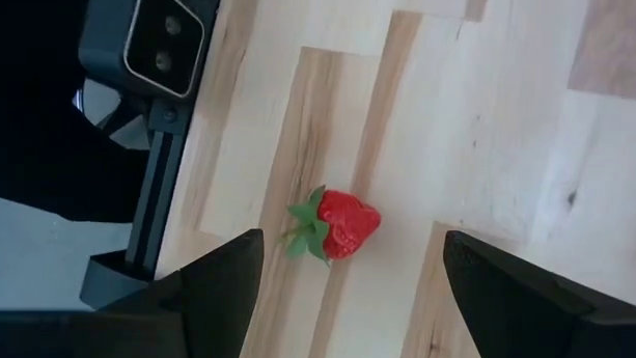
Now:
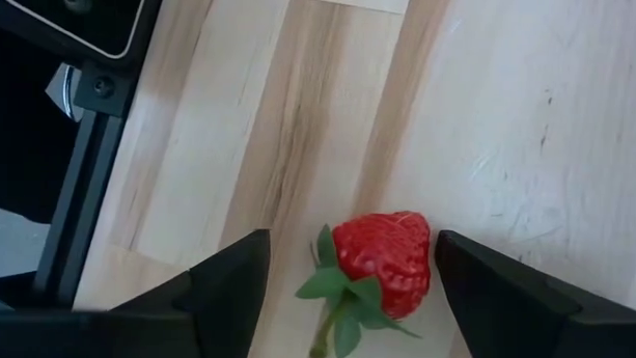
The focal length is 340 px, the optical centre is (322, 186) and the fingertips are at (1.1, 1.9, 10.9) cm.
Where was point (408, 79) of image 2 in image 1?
[385, 101]
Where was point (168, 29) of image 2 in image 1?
[214, 72]
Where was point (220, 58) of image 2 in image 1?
[253, 91]
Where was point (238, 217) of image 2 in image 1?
[271, 201]
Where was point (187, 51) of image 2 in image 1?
[228, 86]
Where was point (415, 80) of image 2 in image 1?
[390, 102]
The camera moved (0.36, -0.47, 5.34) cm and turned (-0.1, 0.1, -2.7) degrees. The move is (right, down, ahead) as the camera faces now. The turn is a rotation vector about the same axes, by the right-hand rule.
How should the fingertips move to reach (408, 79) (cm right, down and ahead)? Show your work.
In image 1: (385, 101)
Lens distortion: small
Corrected for the turn = (385, 101) rotated by (0.1, -0.1, 2.7) degrees = (388, 103)
Shift in y = 103 - 79 = 24 px
Pixels from centre = 103 - 186 = -83 px
Depth = (focal length · move down - pixels from centre · move ahead) / shift = (340 · (-0.47) - (-83) · 5.34) / 24 = (-159.8 - (-443.22)) / 24 = 283.42 / 24 = 11.8 cm
Right of the camera = (x - centre x) · depth / focal length = (408 - 322) · 11.8 / 340 = 3.0 cm
Down from the camera = (y - centre y) · depth / focal length = (79 - 186) · 11.8 / 340 = -3.7 cm
Offset = (right, down, depth) - fingertips = (3.0, -3.7, 11.8) - (1.1, 1.9, 10.9) = (1.9, -5.6, 0.9) cm
Would the fingertips close on that exact spot? no
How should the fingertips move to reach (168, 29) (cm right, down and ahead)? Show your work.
In image 1: (214, 72)
Lens distortion: small
Corrected for the turn = (214, 72) rotated by (0.1, -0.1, 2.7) degrees = (219, 66)
Shift in x = 219 - 168 = 51 px
Pixels from centre = 219 - 322 = -103 px
Depth = (focal length · move right - pixels from centre · move ahead) / shift = (340 · 0.36 - (-103) · 5.34) / 51 = (122.4 - (-550.02)) / 51 = 672.42 / 51 = 13.2 cm
Right of the camera ≈ -6.1 cm
Down from the camera ≈ -6.2 cm
Offset = (right, down, depth) - fingertips = (-6.1, -6.2, 13.2) - (1.1, 1.9, 10.9) = (-7.2, -8.1, 2.3) cm
Would the fingertips close on that exact spot? no
